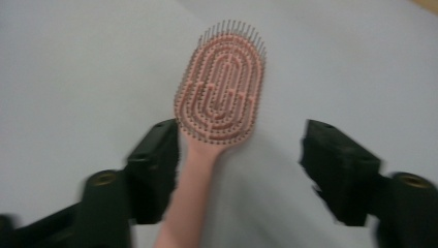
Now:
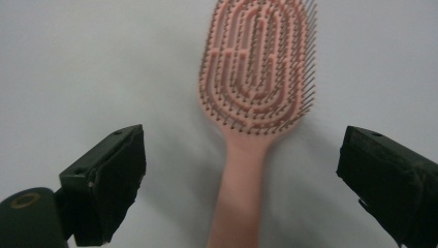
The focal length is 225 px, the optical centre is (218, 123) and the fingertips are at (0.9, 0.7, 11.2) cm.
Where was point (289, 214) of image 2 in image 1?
[234, 210]
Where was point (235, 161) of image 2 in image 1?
[192, 160]
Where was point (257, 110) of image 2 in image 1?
[215, 126]
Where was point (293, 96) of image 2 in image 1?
[243, 119]
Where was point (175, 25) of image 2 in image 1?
[163, 61]
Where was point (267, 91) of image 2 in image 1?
[224, 114]
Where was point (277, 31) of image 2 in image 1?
[238, 73]
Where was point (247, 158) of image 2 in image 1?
[201, 159]
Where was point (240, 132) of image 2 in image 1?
[199, 140]
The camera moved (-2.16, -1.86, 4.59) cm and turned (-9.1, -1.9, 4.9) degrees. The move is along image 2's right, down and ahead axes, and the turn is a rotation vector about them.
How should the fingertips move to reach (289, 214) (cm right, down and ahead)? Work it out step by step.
Match in image 1: (234, 210)
Lens distortion: small
Without the rotation = (234, 210) rotated by (9.1, 1.9, -4.9) degrees = (246, 169)
Disparity in y = 169 − 214 = -45 px
Pixels from centre = 169 − 123 = 46 px
Depth = (focal length × move down − pixels from centre × move ahead) ÷ disparity = (225 × (-1.86) − 46 × 4.59) ÷ (-45) = (-418.5 − 211.14) ÷ (-45) = -629.64 ÷ (-45) = 14.0 cm
Right of the camera = (x − centre x) × depth ÷ focal length = (289 − 218) × 14.0 ÷ 225 = 4.4 cm
Down from the camera = (y − centre y) × depth ÷ focal length = (214 − 123) × 14.0 ÷ 225 = 5.7 cm
From the fingertips = (right, down, depth) − fingertips = (4.4, 5.7, 14.0) − (0.9, 0.7, 11.2) = (3.5, 5.0, 2.8) cm
Between the fingers? no
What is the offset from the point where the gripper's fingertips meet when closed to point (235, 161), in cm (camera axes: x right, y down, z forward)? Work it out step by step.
Match in image 1: (192, 160)
Lens distortion: small
Without the rotation = (192, 160) rotated by (9.1, 1.9, -4.9) degrees = (202, 126)
Disparity in y = 126 − 161 = -35 px
Pixels from centre = 126 − 123 = 3 px
Depth = (focal length × move down − pixels from centre × move ahead) ÷ disparity = (225 × (-1.86) − 3 × 4.59) ÷ (-35) = (-418.5 − 13.77) ÷ (-35) = -432.27 ÷ (-35) = 12.4 cm
Right of the camera = (x − centre x) × depth ÷ focal length = (235 − 218) × 12.4 ÷ 225 = 0.9 cm
Down from the camera = (y − centre y) × depth ÷ focal length = (161 − 123) × 12.4 ÷ 225 = 2.1 cm
From the fingertips = (right, down, depth) − fingertips = (0.9, 2.1, 12.4) − (0.9, 0.7, 11.2) = (0.0, 1.4, 1.2) cm
Between the fingers? maybe
